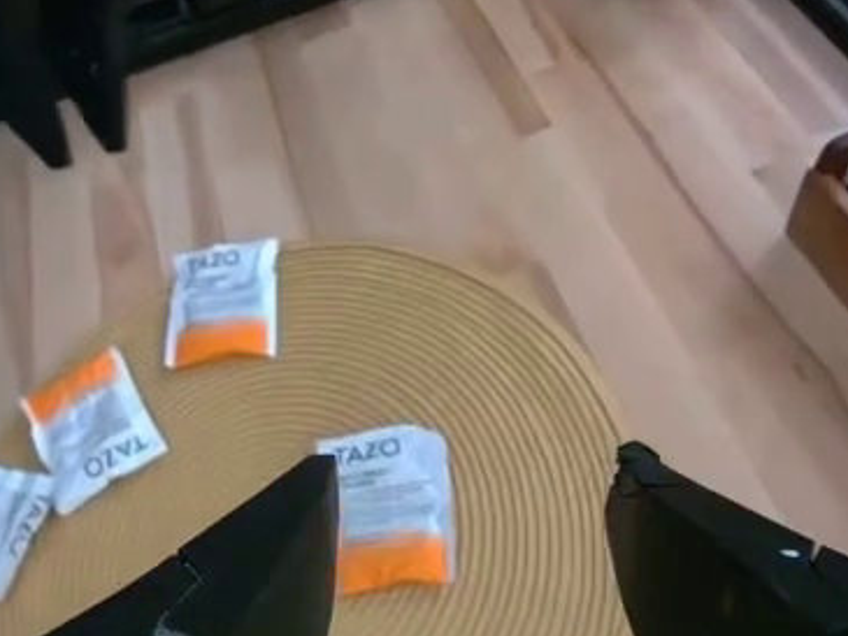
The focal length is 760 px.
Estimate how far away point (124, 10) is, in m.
0.327
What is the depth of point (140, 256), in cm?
48.6
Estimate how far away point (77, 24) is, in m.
0.326
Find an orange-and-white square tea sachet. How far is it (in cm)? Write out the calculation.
Position in the image: (96, 437)
Endpoints: (41, 455), (142, 403)
Size in the image = √((142 − 41)² + (455 − 403)²) = 114 px
True size ≈ 6.2 cm
Depth = focal length × true size ÷ size in the image = 760 × 6.2 ÷ 114 = 41.3 cm
